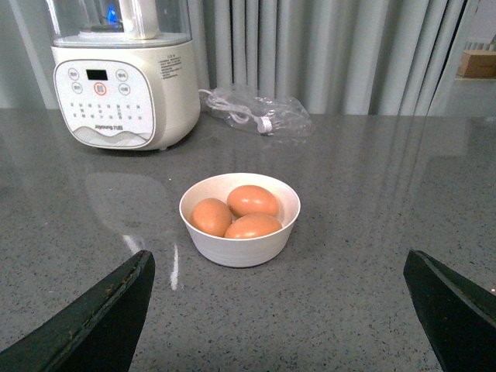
(1) Left/right offset of the white bowl seen at (239, 249) with respect to the end effector?
Solution: 1.6 cm left
(2) How much more forward travel do the fingers need to be level with the white bowl seen at (239, 249)?
Solution: about 12.9 cm
